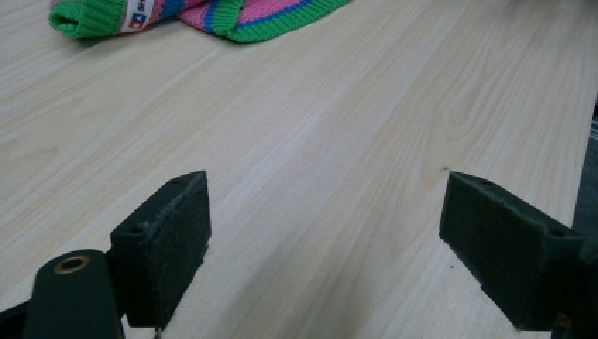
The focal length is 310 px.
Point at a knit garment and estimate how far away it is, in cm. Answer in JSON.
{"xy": [250, 20], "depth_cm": 22.3}
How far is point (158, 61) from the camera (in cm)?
20.0
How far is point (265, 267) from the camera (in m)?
0.134
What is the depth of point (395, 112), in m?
0.186
